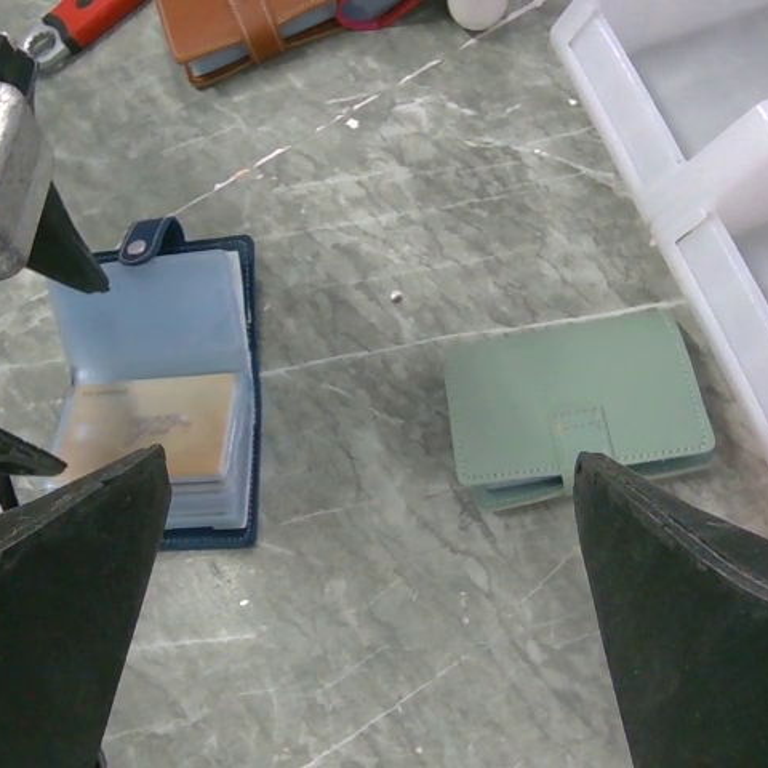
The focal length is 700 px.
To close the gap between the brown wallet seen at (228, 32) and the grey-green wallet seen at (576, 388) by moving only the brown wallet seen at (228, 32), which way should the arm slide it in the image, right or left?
Right.
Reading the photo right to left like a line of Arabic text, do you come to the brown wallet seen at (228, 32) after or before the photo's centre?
After.
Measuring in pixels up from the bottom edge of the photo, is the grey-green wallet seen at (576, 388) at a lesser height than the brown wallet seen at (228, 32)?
Yes.
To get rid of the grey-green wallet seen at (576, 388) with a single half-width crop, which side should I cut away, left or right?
Right.
